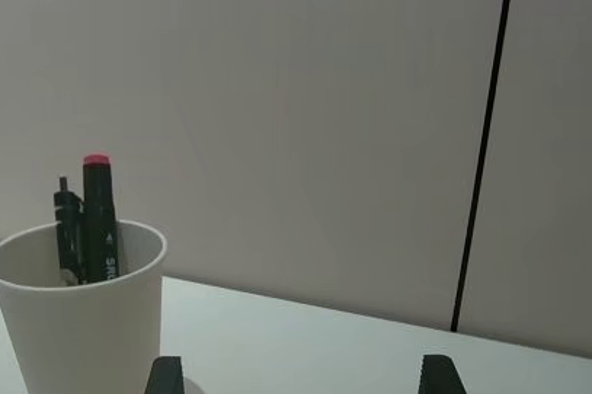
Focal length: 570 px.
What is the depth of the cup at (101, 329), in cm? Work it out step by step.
True size ≈ 7.2 cm
Endpoints: (18, 360), (160, 308)
Size in pixels = √((160 - 18)² + (360 - 308)²) = 151 px
Distance from the camera = focal length × true size / size in pixels = 570 × 7.2 / 151 = 27.2 cm
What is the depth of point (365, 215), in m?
0.433
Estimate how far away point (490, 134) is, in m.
0.378
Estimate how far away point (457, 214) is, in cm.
40.7
